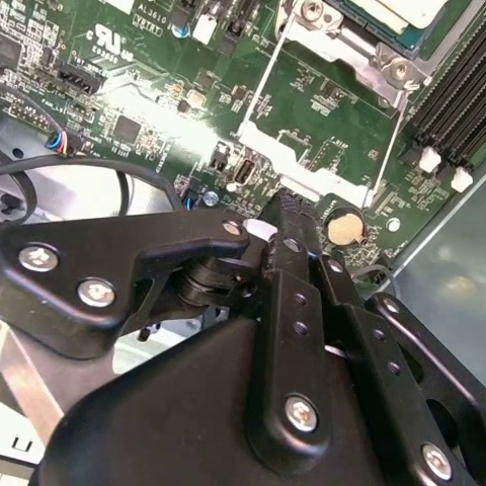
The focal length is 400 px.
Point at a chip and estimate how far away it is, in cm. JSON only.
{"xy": [4, 50], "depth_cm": 17.3}
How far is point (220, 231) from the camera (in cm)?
11.2
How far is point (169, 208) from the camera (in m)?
0.232
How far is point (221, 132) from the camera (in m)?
0.194
